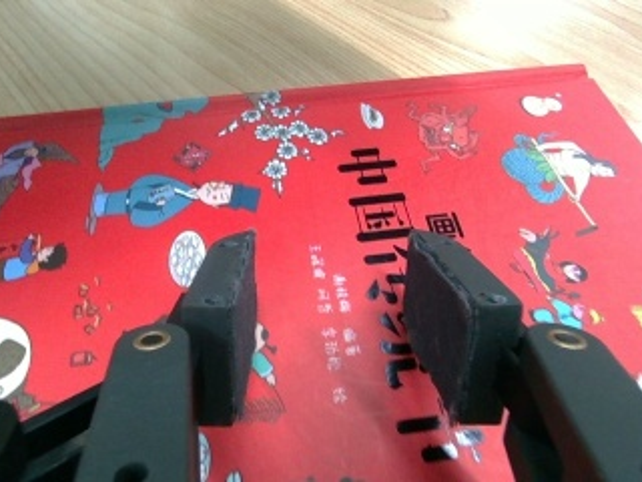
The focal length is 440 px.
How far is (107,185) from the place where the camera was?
13.0cm

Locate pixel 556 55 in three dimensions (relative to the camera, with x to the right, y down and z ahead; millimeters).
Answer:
(99, -78, 188)

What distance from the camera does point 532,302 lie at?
115 mm

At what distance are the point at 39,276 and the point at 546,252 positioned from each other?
138 mm

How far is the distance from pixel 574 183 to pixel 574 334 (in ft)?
0.279

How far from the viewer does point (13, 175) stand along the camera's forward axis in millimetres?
131

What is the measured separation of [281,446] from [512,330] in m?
0.055

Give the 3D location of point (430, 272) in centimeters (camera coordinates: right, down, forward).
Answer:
(2.0, 0.6, 8.1)

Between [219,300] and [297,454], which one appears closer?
[219,300]

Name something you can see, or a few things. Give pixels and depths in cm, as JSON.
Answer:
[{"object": "red cover", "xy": [121, 151], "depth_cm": 13.7}]

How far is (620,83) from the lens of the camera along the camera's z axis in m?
0.179

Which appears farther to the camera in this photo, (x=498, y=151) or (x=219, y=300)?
(x=498, y=151)

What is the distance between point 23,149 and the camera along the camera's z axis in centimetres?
13.6

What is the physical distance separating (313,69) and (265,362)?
0.125m

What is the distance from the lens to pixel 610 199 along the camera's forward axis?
0.133 metres

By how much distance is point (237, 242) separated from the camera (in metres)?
0.090

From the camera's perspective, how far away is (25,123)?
0.469 feet

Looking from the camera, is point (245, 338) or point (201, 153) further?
point (201, 153)
